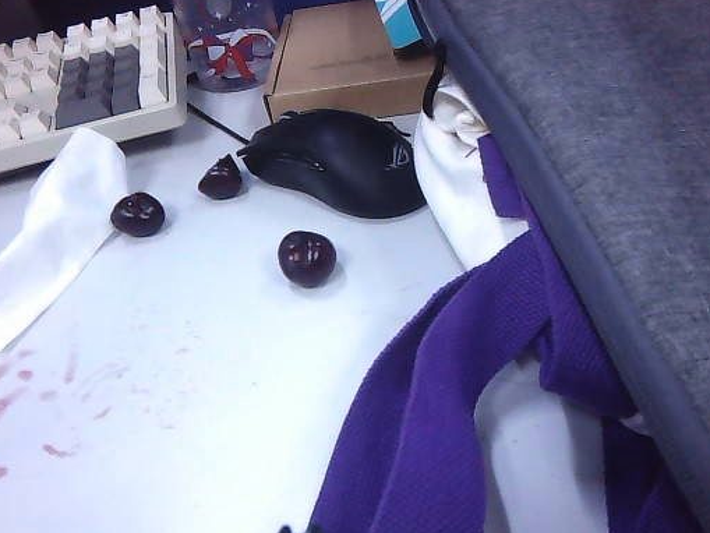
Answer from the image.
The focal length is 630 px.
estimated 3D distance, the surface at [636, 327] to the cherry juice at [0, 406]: 26.7 centimeters
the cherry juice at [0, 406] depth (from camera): 28.6 centimeters
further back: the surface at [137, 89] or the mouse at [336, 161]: The surface at [137, 89]
